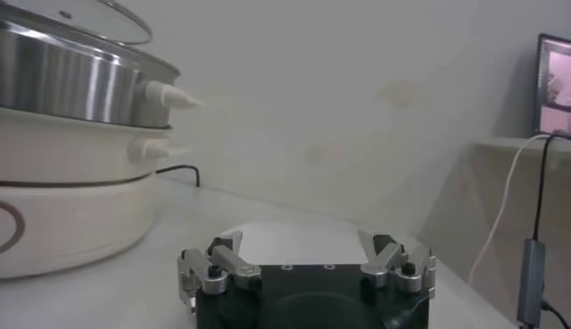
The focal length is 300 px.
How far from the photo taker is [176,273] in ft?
1.075

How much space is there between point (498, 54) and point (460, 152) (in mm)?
245

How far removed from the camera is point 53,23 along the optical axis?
9.03 inches

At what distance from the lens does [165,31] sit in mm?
674

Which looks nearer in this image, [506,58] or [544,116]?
[544,116]

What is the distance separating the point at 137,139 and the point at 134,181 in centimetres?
5.3

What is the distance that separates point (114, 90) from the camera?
273 mm

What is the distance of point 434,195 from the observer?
72.6 centimetres

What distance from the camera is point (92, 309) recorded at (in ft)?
0.806

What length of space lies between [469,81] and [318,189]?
441 mm

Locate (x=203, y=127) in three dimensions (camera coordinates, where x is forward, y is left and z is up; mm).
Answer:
(696, 199, 101)

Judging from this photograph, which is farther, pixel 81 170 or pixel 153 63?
pixel 153 63

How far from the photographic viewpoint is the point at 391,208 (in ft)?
2.391

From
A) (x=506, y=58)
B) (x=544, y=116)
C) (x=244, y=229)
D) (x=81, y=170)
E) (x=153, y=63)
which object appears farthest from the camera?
(x=506, y=58)

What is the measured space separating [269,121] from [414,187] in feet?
1.277

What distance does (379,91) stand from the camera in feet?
2.277

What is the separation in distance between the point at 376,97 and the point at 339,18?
0.200 m

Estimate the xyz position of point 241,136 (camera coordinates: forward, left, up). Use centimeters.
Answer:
(70.0, 11.0, 8.0)

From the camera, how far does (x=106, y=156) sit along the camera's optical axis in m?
0.278

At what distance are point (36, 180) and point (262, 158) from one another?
1.606 feet

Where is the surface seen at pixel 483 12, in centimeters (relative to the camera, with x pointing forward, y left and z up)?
(67.9, -45.6, 36.6)

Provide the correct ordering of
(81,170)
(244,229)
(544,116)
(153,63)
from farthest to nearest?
1. (544,116)
2. (244,229)
3. (153,63)
4. (81,170)

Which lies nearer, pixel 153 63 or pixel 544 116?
pixel 153 63
